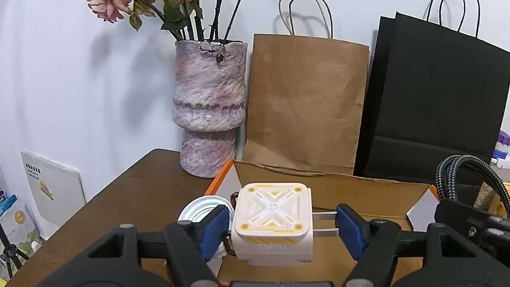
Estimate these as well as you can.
(1) Does the black bag at (439, 83) have to move farther from or closer to the camera to get to the white charger cube at (271, 229)?
Solution: closer
(2) In the frame, is the black bag at (439, 83) to the right or to the left of the white charger cube at (271, 229)?
Solution: right
(3) Does the white charger cube at (271, 229) exceed the width that fits between gripper fingers opened to 1 inch? (Y/N)
Solution: Y
